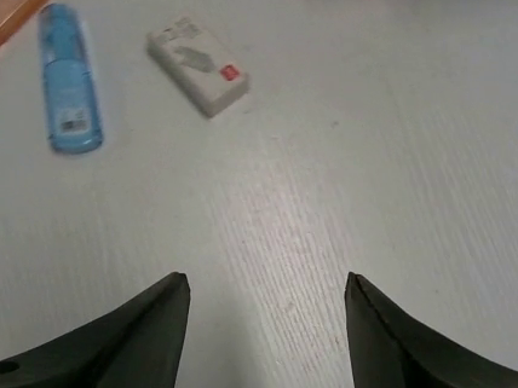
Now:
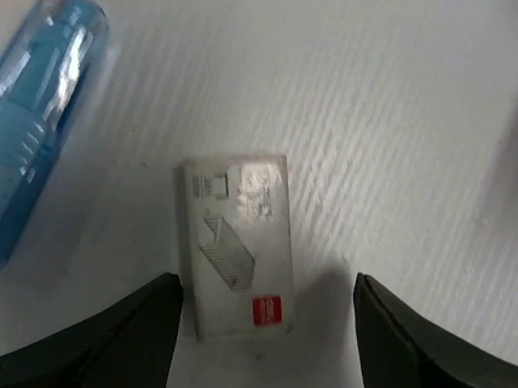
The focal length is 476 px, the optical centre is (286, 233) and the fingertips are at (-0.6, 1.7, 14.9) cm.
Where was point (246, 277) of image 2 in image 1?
[210, 64]
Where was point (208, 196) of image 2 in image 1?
[168, 41]
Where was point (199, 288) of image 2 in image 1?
[190, 79]
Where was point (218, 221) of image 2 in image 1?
[179, 48]
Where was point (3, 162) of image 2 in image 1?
[72, 86]
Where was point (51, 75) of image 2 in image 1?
[67, 40]
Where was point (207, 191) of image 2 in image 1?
[166, 39]
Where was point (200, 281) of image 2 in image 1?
[189, 76]
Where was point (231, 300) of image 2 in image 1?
[211, 76]
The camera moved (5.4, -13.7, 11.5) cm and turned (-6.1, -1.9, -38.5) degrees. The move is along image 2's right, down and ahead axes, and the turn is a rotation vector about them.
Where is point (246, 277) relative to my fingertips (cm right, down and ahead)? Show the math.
Match in image 1: (210, 64)
Lens distortion: small
Without the rotation = (210, 64) rotated by (6.1, 1.9, 38.5) degrees = (366, 2)
Shift in y = 2 - 277 = -275 px
Pixels from centre = 2 - 233 = -231 px
Depth = (focal length · move down - pixels from centre · move ahead) / shift = (476 · (-13.7) - (-231) · 11.5) / (-275) = (-6521.2 - (-2656.5)) / (-275) = -3864.7 / (-275) = 14.1 cm
Right of the camera = (x - centre x) · depth / focal length = (246 - 286) · 14.1 / 476 = -1.2 cm
Down from the camera = (y - centre y) · depth / focal length = (277 - 233) · 14.1 / 476 = 1.3 cm
Offset = (right, down, depth) - fingertips = (-1.2, 1.3, 14.1) - (-0.6, 1.7, 14.9) = (-0.6, -0.4, -0.8) cm
Would the fingertips close on that exact spot? yes
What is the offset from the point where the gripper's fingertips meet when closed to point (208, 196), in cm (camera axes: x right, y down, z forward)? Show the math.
Match in image 1: (168, 41)
Lens distortion: small
Without the rotation = (168, 41) rotated by (6.1, 1.9, 38.5) degrees = (347, -46)
Shift in y = -46 - 196 = -242 px
Pixels from centre = -46 - 233 = -279 px
Depth = (focal length · move down - pixels from centre · move ahead) / shift = (476 · (-13.7) - (-279) · 11.5) / (-242) = (-6521.2 - (-3208.5)) / (-242) = -3312.7 / (-242) = 13.7 cm
Right of the camera = (x - centre x) · depth / focal length = (208 - 286) · 13.7 / 476 = -2.2 cm
Down from the camera = (y - centre y) · depth / focal length = (196 - 233) · 13.7 / 476 = -1.1 cm
Offset = (right, down, depth) - fingertips = (-2.2, -1.1, 13.7) - (-0.6, 1.7, 14.9) = (-1.6, -2.8, -1.2) cm
Would the fingertips close on that exact spot? no
